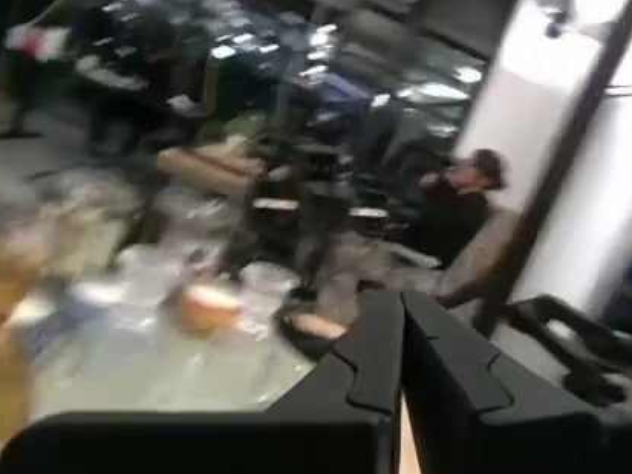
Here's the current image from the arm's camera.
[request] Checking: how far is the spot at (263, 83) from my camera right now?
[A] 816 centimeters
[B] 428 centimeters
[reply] B
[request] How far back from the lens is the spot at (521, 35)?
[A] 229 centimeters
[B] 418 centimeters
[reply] B
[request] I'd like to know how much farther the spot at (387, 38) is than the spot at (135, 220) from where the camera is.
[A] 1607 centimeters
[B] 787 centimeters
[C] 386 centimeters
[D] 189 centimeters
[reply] C
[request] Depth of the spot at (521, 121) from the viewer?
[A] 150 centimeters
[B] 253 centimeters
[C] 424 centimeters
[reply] C
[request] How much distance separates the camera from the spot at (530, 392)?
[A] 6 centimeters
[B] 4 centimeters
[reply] A
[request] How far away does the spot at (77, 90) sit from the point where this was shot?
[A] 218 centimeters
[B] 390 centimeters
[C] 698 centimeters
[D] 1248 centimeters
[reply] B
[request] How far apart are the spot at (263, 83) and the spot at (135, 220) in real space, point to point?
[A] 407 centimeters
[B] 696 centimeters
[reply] A
